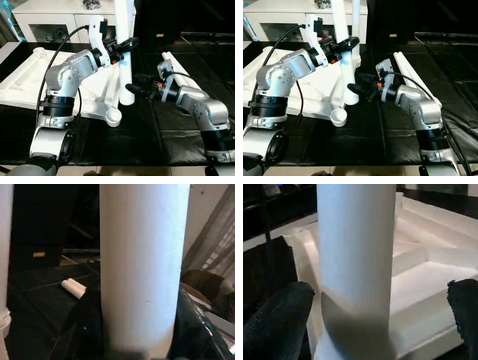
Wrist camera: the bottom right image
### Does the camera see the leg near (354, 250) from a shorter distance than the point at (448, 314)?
Yes.

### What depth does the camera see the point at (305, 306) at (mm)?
85 mm.

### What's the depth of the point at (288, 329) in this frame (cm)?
7.2 cm.

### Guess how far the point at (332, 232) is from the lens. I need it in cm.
9.2 cm.

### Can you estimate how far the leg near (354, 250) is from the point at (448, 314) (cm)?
20.6 cm.

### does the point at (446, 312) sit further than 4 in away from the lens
Yes.

